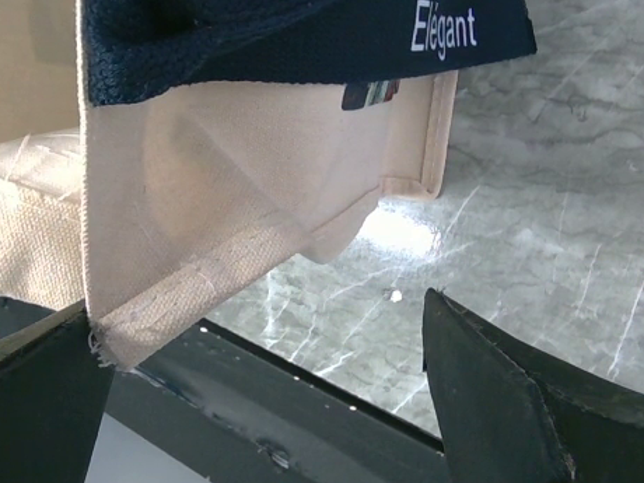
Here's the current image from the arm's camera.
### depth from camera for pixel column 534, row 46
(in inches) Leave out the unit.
10.8

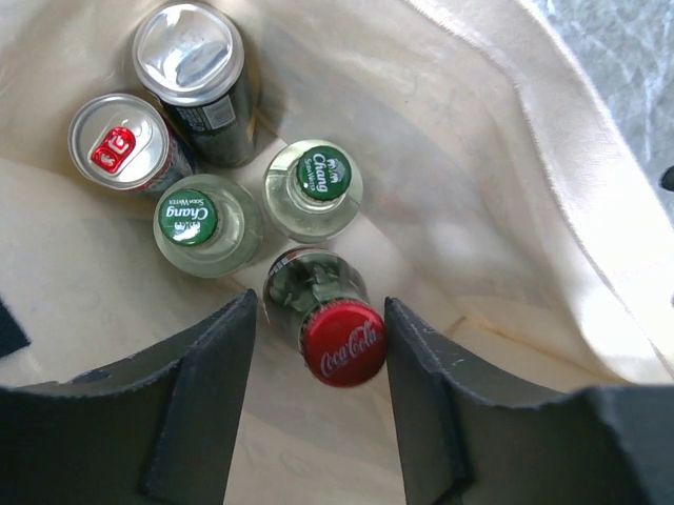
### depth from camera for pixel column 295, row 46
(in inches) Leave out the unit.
8.5

